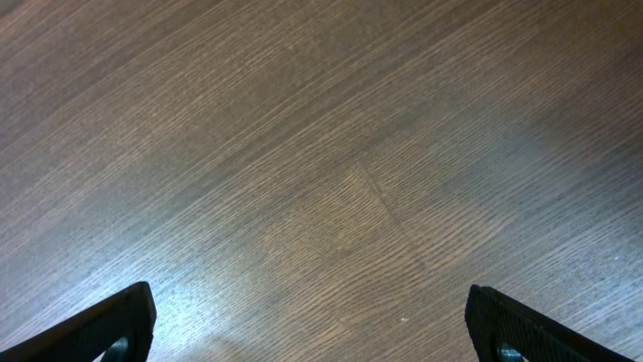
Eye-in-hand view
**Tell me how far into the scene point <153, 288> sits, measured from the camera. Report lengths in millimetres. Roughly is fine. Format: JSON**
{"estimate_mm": 259}

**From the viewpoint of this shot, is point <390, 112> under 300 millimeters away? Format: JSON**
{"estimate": true}

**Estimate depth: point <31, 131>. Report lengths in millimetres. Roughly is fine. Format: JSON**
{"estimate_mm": 278}

